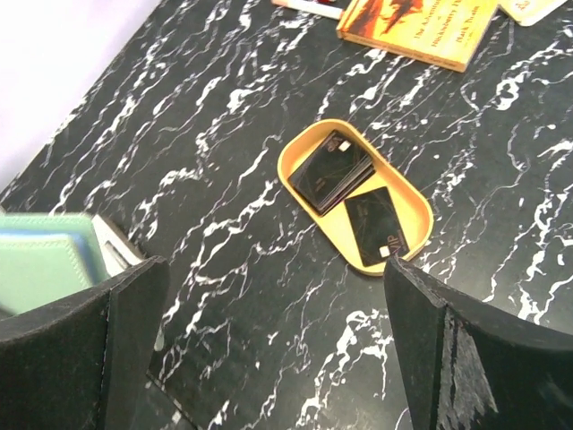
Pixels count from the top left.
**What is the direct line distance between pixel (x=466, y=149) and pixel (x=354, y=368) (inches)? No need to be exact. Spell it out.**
Eleven inches.

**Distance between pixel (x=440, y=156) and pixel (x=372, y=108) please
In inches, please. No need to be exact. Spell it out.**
Four inches.

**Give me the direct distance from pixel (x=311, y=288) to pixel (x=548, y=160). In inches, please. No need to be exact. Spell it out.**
Twelve inches.

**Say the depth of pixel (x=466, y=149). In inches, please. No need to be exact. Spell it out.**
Seventeen inches.

